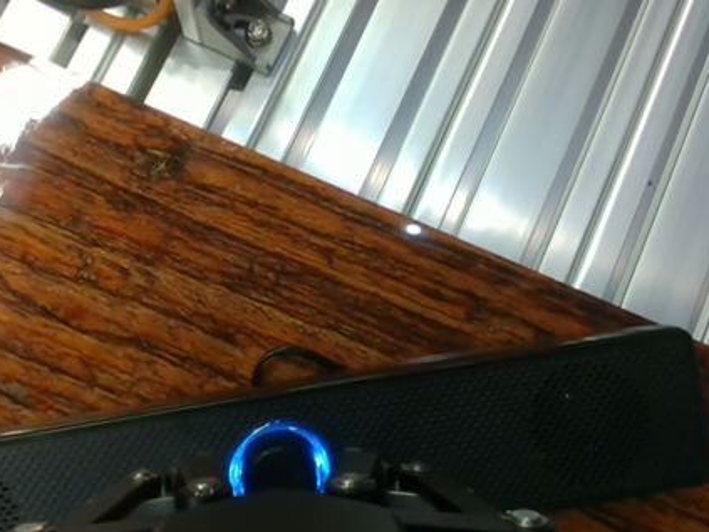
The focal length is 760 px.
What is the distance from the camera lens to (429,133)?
0.36m

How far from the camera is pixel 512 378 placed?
28.2 cm

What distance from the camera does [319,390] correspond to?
10.76 inches

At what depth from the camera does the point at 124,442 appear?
0.854ft

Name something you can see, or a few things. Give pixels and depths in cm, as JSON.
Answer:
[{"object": "speaker", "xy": [555, 405], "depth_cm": 28.4}]

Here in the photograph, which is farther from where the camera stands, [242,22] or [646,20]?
[646,20]

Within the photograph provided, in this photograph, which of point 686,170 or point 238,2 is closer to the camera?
point 238,2

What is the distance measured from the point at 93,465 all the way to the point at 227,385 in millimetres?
81

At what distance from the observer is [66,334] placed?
0.33m

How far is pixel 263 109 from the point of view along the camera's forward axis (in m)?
0.35

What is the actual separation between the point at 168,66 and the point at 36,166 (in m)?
0.08

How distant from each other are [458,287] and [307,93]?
0.12 meters

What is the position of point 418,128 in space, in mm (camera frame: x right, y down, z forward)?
(30, -65, 360)

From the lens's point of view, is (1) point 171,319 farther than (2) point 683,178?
No

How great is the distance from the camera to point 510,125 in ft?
1.20

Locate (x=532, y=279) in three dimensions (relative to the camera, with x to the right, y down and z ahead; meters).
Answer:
(0.080, 0.006, 0.349)

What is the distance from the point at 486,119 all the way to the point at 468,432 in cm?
15.6

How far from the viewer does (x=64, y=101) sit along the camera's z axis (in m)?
0.34
